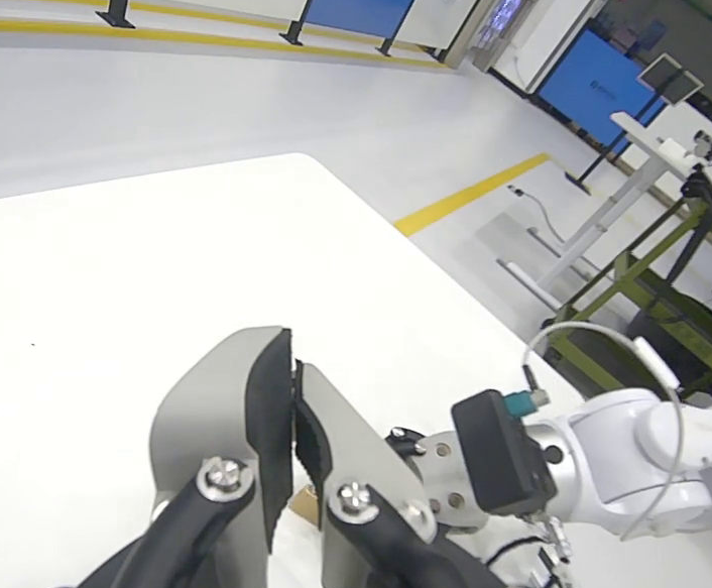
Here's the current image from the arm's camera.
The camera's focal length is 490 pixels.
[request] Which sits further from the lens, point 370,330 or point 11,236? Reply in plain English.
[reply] Comparing point 11,236 with point 370,330, the object at greater depth is point 370,330.
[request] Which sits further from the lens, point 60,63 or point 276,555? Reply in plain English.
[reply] Comparing point 276,555 with point 60,63, the object at greater depth is point 60,63.
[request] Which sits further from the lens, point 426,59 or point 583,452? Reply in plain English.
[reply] Comparing point 583,452 with point 426,59, the object at greater depth is point 426,59.
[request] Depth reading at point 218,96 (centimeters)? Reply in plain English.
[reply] The distance from the camera to point 218,96 is 234.6 centimetres.
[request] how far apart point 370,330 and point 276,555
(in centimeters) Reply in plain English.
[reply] Measured point to point, point 370,330 and point 276,555 are 30.5 centimetres apart.
